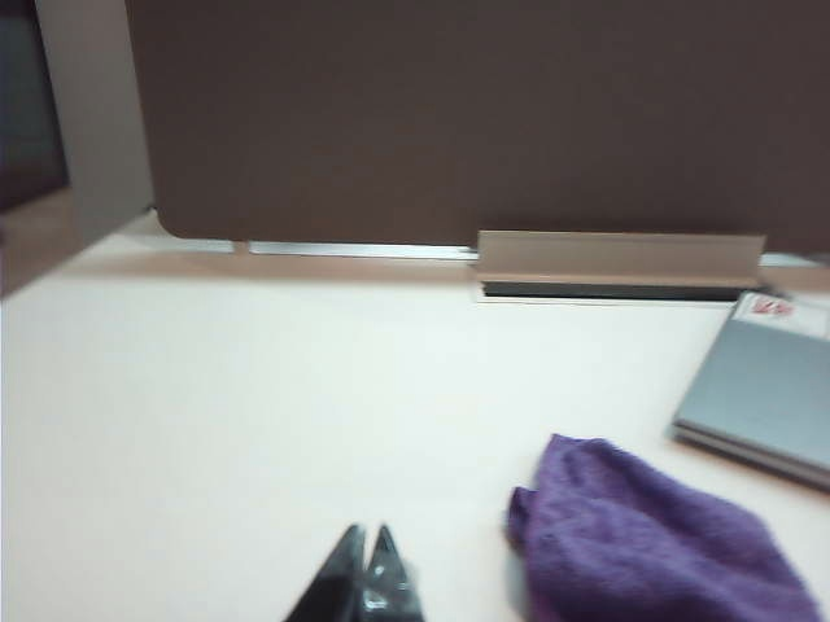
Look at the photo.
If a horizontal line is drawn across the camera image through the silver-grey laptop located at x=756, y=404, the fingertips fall below it.
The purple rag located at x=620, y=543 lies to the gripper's right.
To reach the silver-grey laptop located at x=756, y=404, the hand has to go right.
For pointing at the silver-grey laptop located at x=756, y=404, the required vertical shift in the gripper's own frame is down.
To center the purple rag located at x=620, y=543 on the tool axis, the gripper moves 10.6 centimetres right and 16.9 centimetres down.
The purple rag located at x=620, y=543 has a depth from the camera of 30.0 centimetres.
